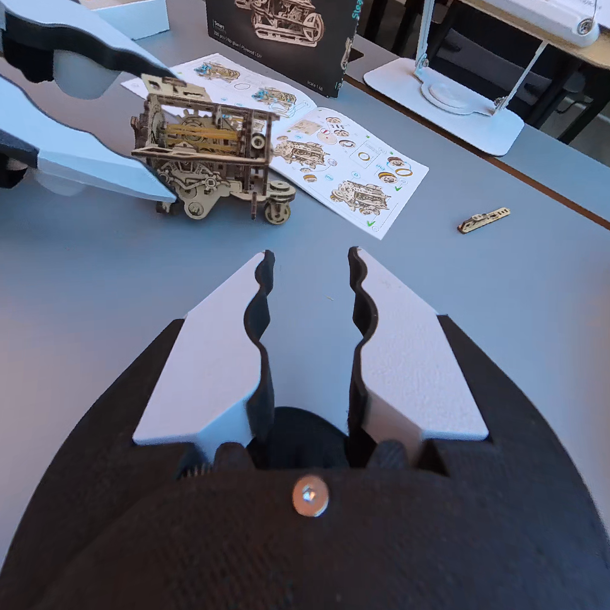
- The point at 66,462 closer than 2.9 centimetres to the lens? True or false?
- false
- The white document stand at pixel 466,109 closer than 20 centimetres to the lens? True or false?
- false
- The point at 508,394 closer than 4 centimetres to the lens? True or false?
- false
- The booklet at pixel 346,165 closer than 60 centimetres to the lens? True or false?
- true
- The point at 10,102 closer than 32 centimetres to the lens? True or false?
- true
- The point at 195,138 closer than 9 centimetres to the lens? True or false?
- false
